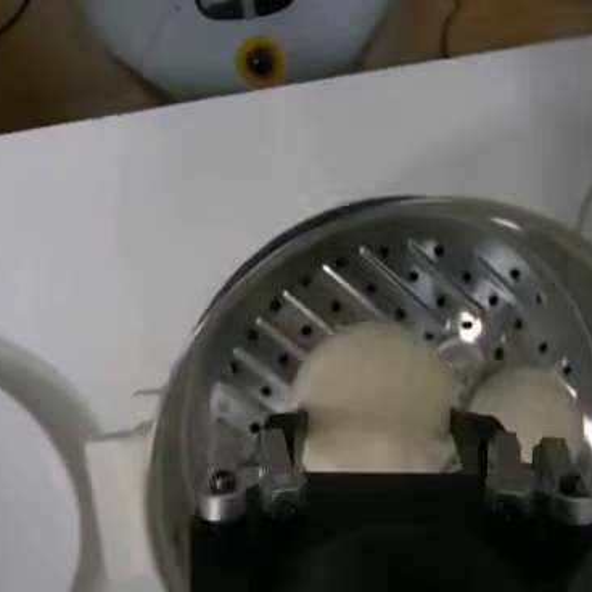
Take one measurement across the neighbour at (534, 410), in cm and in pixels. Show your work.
Real size: about 5.4 cm
Edge pixels: (495, 371), (560, 436)
Size in the image = sqrt((560 - 495)^2 + (436 - 371)^2) = 92 px
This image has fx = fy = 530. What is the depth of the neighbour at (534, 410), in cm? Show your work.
Depth = focal length * real size / size in the image = 530 * 5.4 / 92 = 31.1 cm
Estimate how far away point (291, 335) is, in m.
0.328
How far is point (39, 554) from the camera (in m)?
0.448
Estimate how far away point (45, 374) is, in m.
0.444
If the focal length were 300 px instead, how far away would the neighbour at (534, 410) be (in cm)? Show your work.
Depth = focal length * real size / size in the image = 300 * 5.4 / 92 = 17.6 cm
